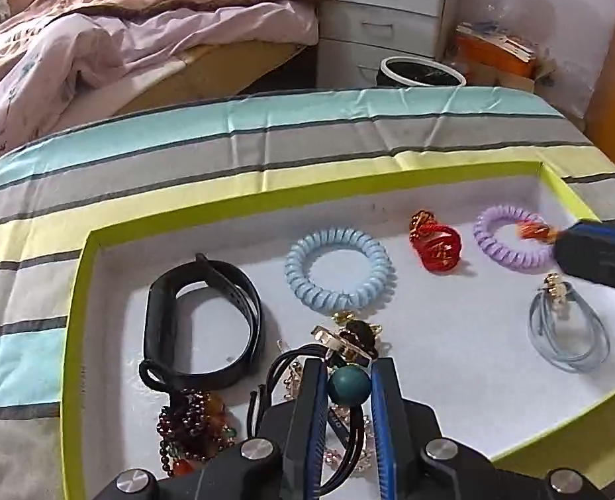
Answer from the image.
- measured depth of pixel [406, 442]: 3.1 inches
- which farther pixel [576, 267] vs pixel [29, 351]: Pixel [29, 351]
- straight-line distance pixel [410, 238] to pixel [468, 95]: 8.9 inches
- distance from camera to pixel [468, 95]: 14.2 inches
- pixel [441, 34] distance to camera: 42.5 inches
